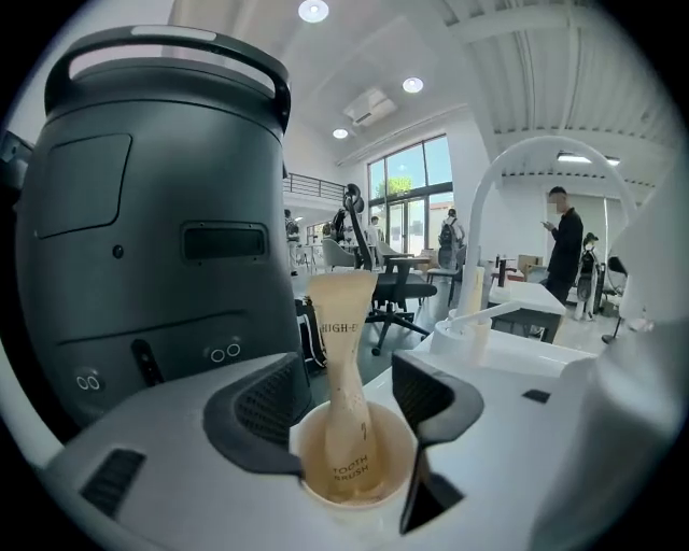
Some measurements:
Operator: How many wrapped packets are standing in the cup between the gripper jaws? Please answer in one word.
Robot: One
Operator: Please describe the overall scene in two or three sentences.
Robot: A black two-jawed gripper is positioned around a pale cup that holds a beige paper packet printed with the words "TOOTH BRUSH". A large dark, rounded machine with a handle stands on the left, and a white curved fixture rises on the right. Behind them is a bright, high-ceilinged room with office chairs, large windows and several people.
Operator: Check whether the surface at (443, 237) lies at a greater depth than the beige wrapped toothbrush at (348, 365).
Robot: yep
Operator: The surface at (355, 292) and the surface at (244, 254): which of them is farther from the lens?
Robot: the surface at (244, 254)
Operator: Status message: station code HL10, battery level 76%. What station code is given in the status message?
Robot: HL10
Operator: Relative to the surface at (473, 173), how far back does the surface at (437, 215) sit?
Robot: 1.22 metres
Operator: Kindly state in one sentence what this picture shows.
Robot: The picture shows a wrapped toothbrush standing in a cup between the black jaws of a gripper, with a bright indoor workspace in the background.
